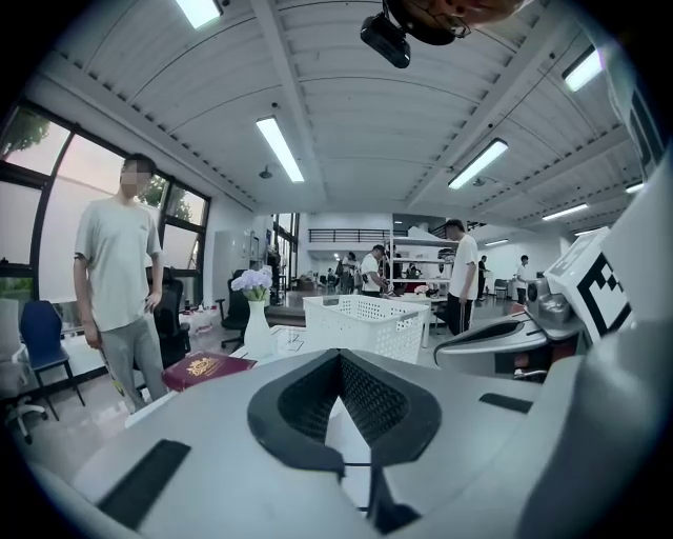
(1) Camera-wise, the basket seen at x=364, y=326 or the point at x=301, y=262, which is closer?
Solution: The basket seen at x=364, y=326
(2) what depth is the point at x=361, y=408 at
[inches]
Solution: 2.9 in
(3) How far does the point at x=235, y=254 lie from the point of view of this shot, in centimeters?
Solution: 254.2 cm
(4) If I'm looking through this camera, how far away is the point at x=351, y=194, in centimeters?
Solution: 335.6 cm
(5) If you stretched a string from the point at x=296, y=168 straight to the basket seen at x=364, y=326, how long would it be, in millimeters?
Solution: 2287 mm
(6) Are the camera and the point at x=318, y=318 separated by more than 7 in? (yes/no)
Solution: Yes
